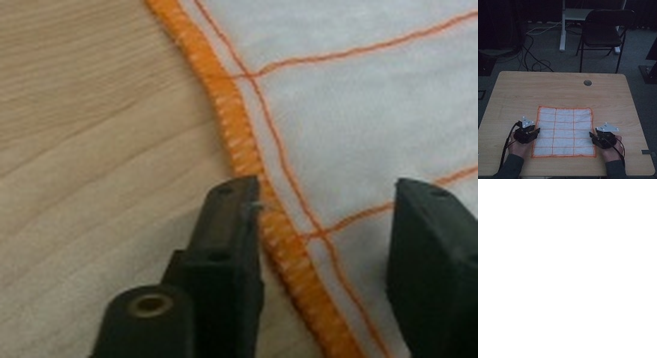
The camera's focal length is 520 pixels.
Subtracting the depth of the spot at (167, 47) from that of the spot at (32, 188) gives -0.8 inches.
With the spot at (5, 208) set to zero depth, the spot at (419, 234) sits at -1.6 inches.
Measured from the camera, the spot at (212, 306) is 2.9 inches away.
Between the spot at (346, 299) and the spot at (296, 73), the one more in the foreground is the spot at (346, 299).
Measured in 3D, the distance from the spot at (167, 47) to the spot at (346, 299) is 3.2 inches.
